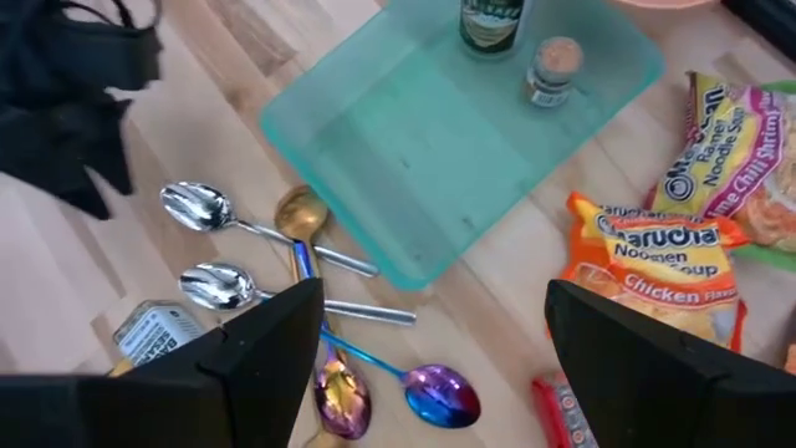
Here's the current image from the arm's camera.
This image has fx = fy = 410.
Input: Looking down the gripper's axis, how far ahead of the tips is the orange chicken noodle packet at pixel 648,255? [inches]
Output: Estimated 6.5 inches.
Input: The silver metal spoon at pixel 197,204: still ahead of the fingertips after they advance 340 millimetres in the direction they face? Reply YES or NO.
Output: NO
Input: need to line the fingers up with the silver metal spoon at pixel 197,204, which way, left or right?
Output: Should be left.
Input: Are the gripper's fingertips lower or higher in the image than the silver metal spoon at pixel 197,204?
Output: In the image, the gripper's fingertips appear lower than the silver metal spoon at pixel 197,204.
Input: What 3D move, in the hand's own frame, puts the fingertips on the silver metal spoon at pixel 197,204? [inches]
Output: In the end effector's frame, the offset from the fingertips to the silver metal spoon at pixel 197,204 is 7.5 inches left, 2.0 inches down and 9.7 inches forward.
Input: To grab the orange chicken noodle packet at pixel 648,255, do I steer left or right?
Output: The orange chicken noodle packet at pixel 648,255? right.
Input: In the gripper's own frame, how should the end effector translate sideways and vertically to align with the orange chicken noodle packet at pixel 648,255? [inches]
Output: The gripper should go 6.6 inches right and 2.5 inches down.
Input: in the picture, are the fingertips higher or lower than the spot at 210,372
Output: In the picture, the fingertips appear higher than the spot at 210,372.
